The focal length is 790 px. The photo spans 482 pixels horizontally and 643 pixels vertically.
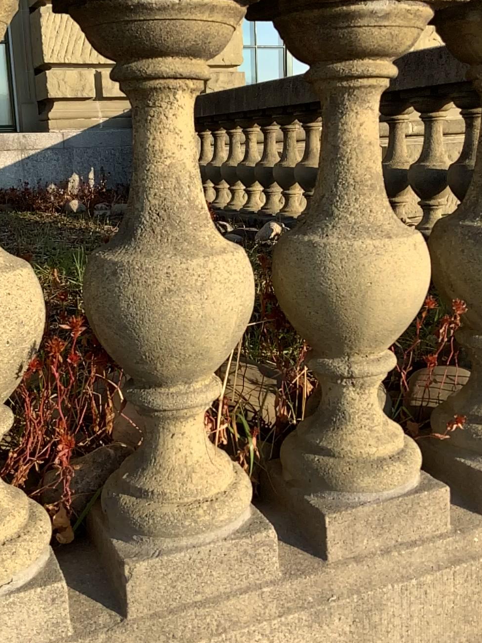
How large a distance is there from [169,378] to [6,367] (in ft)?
0.61

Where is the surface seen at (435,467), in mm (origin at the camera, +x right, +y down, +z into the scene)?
(281, 210, 1163)

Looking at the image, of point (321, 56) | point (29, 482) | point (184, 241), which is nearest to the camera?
point (184, 241)

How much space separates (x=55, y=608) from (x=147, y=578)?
0.10 meters

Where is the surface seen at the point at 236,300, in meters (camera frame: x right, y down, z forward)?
(-0.01, -0.02, 0.89)

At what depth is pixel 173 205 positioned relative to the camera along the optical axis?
2.84 ft

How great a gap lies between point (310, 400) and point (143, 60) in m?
0.52

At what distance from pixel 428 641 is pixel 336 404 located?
0.33 m

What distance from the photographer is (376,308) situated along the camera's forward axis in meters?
0.97

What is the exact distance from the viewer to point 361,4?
87 centimetres

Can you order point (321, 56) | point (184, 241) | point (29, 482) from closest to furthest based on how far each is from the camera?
1. point (184, 241)
2. point (321, 56)
3. point (29, 482)

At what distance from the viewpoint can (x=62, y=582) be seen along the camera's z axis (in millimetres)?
886

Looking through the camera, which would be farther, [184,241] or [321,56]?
[321,56]

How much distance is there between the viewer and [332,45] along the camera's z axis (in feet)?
2.98

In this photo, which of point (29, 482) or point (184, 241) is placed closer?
point (184, 241)

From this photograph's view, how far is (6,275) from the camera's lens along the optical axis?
2.58 feet

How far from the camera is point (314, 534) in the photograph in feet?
3.44

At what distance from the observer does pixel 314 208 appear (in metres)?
0.99

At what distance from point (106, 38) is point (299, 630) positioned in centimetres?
72

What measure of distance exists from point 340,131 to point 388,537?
0.52m

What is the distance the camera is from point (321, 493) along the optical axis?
1.03 meters

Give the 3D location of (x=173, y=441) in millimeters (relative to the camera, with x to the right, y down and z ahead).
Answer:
(-81, 142, 947)
